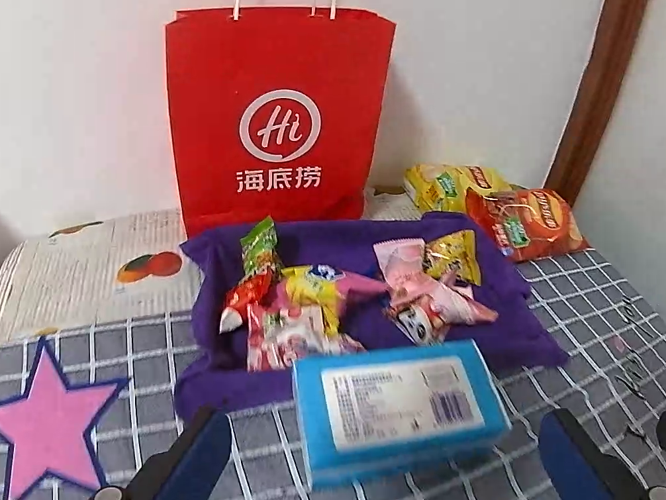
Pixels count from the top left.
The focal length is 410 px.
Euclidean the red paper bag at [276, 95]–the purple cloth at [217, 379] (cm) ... 27
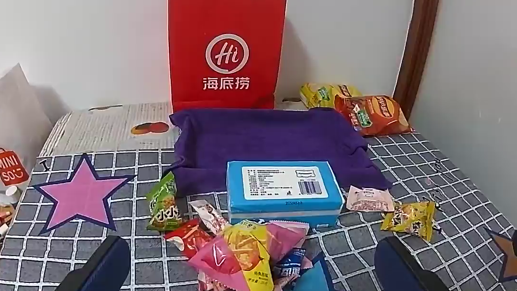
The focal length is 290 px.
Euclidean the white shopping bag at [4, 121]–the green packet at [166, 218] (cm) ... 45
